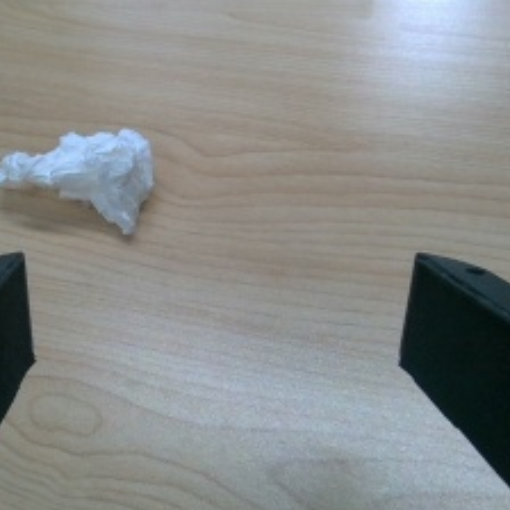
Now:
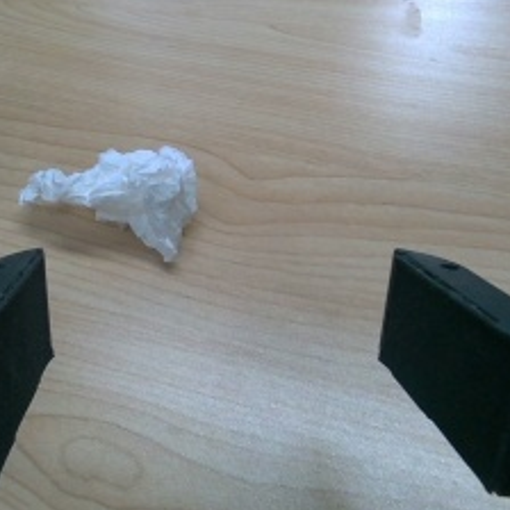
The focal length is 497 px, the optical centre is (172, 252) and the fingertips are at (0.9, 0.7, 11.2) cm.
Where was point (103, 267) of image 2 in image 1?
[69, 242]
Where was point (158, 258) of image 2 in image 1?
[118, 231]
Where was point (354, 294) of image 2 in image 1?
[300, 256]
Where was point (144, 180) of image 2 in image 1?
[99, 158]
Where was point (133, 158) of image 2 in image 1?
[92, 140]
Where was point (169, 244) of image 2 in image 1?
[126, 217]
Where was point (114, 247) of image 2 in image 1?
[79, 223]
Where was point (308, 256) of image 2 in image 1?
[258, 223]
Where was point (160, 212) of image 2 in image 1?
[115, 187]
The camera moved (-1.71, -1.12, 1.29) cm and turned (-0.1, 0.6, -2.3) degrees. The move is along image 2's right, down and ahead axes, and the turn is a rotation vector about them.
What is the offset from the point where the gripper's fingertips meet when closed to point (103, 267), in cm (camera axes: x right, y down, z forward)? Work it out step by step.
Match in image 1: (69, 242)
Lens distortion: small
With the camera's turn undone = (69, 242) rotated by (0.1, -0.6, 2.3) degrees = (64, 237)
Disparity in x = 64 - 103 = -39 px
Pixels from centre = 64 - 172 = -108 px
Depth = (focal length × move right - pixels from centre × move ahead) / disparity = (497 × (-1.71) - (-108) × 1.29) / (-39) = (-849.87 - (-139.32)) / (-39) = -710.55 / (-39) = 18.2 cm
Right of the camera = (x - centre x) × depth / focal length = (103 - 172) × 18.2 / 497 = -2.5 cm
Down from the camera = (y - centre y) × depth / focal length = (267 - 252) × 18.2 / 497 = 0.5 cm
From the fingertips = (right, down, depth) - fingertips = (-2.5, 0.5, 18.2) - (0.9, 0.7, 11.2) = (-3.4, -0.2, 7.0) cm
Is that point where the fingertips would close? no
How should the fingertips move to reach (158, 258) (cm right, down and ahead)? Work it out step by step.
Match in image 1: (118, 231)
Lens distortion: small
With the camera's turn undone = (118, 231) rotated by (0.1, -0.6, 2.3) degrees = (114, 228)
Disparity in x = 114 - 158 = -44 px
Pixels from centre = 114 - 172 = -58 px
Depth = (focal length × move right - pixels from centre × move ahead) / disparity = (497 × (-1.71) - (-58) × 1.29) / (-44) = (-849.87 - (-74.82)) / (-44) = -775.05 / (-44) = 17.6 cm
Right of the camera = (x - centre x) × depth / focal length = (158 - 172) × 17.6 / 497 = -0.5 cm
Down from the camera = (y - centre y) × depth / focal length = (258 - 252) × 17.6 / 497 = 0.2 cm
From the fingertips = (right, down, depth) - fingertips = (-0.5, 0.2, 17.6) - (0.9, 0.7, 11.2) = (-1.4, -0.5, 6.4) cm
Is that point where the fingertips would close? no
